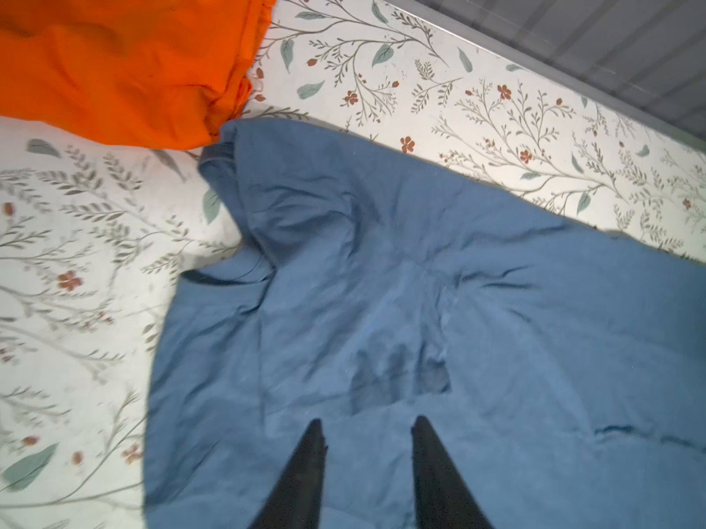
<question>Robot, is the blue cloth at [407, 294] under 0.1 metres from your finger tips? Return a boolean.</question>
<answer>false</answer>
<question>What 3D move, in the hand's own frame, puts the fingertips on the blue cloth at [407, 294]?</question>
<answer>0.041 metres to the right, 0.064 metres down and 0.181 metres forward</answer>
